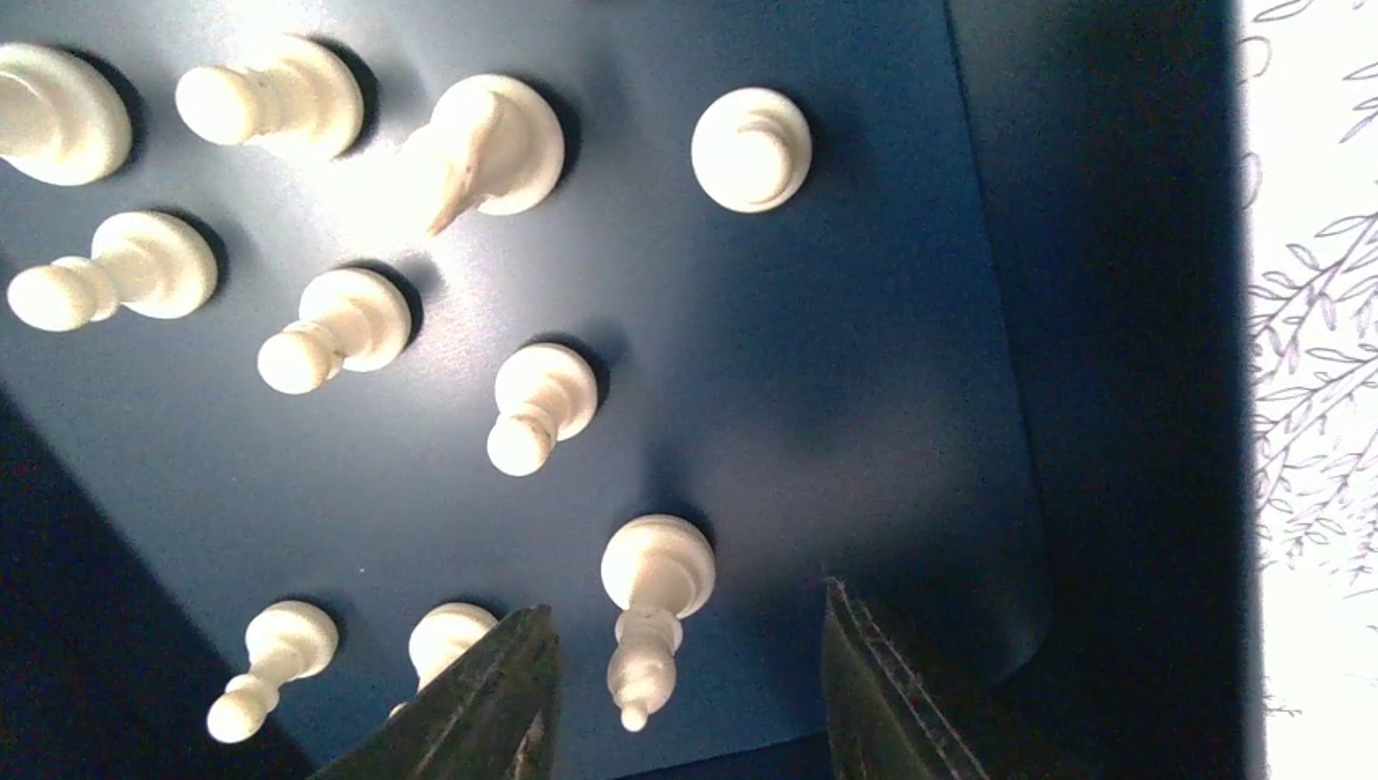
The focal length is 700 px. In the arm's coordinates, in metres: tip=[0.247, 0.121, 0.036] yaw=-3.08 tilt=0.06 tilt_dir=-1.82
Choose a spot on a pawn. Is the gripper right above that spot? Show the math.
Pawn: pixel (290, 634)
Going straight down, the gripper lands at: (705, 542)
Gap right in the picture ≈ -0.077 m
Gap up in the picture ≈ -0.021 m
Picture right, in the arm's axes = (cos(yaw), sin(yaw)) = (cos(-3.08), sin(-3.08)) = (-0.998, -0.062)
Picture up, in the arm's axes = (-sin(yaw), cos(yaw)) = (0.062, -0.998)
Move = gap right × picture right + gap up × picture up = -0.077 × (-0.998, -0.062) + (-0.021) × (0.062, -0.998) = (0.076, 0.026) m
Target = tip + move = (0.247, 0.121) + (0.076, 0.026) = (0.323, 0.147) m
Length of the move = √(0.076² + 0.026²) = 0.080 m
Lined up (within 0.02 m)? 0.080 ≥ 0.02, so no
